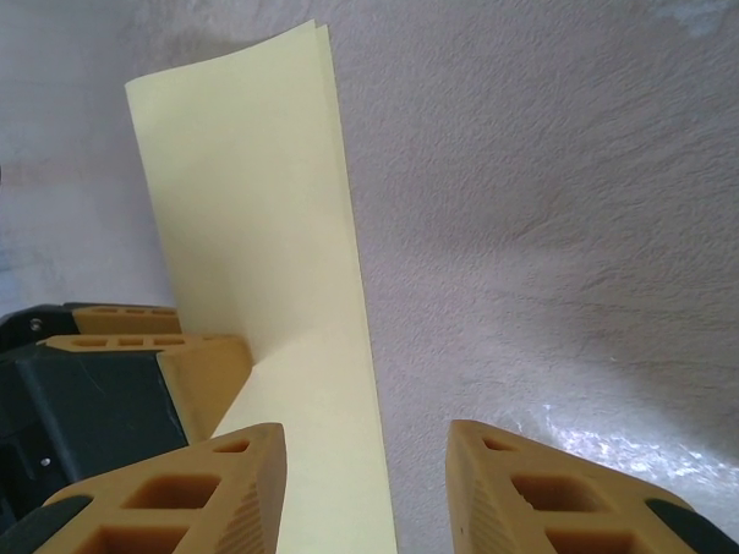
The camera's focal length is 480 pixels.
farthest of the spot at pixel (x=368, y=467) and the spot at pixel (x=497, y=28): spot at pixel (x=368, y=467)
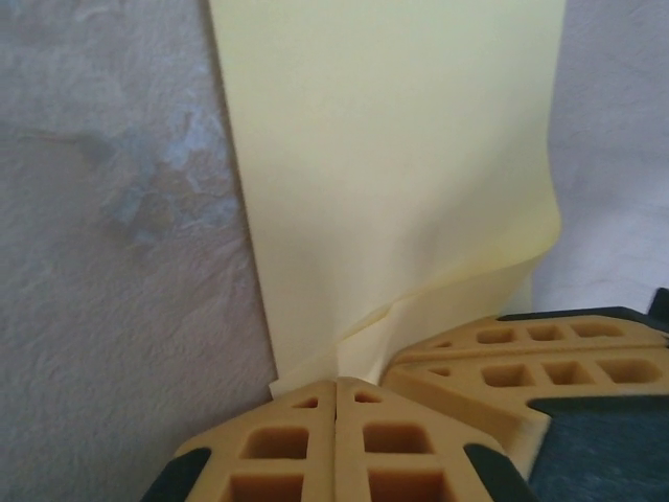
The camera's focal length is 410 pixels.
farthest of the spot at pixel (x=558, y=89) and the spot at pixel (x=377, y=58): spot at pixel (x=558, y=89)
